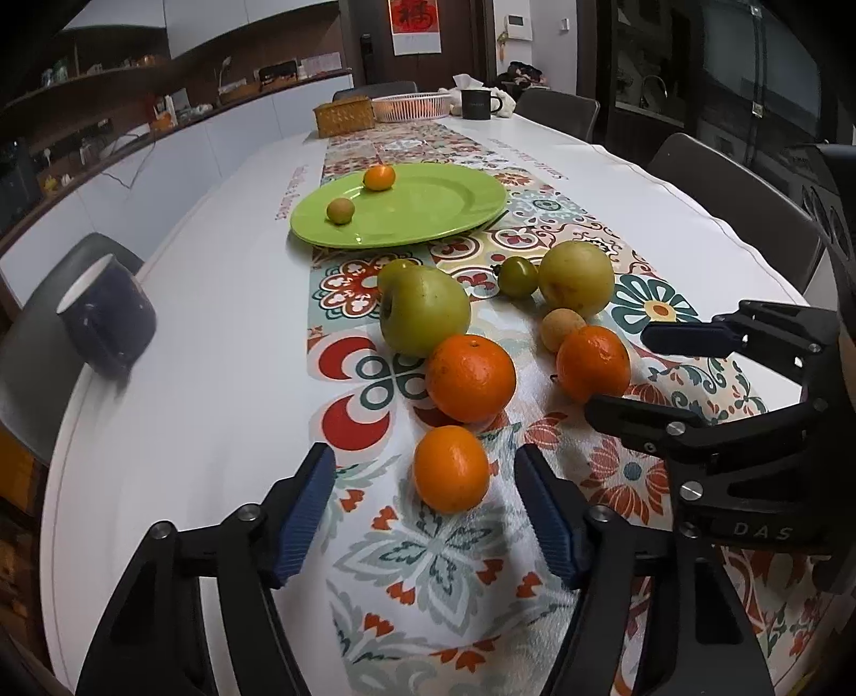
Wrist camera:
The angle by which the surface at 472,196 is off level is 22 degrees.
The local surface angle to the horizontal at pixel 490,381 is 38 degrees.
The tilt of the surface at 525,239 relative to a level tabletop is 0 degrees.
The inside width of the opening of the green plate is 19.3 cm.
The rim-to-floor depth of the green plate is 1.6 cm.
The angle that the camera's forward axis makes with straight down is 42 degrees.
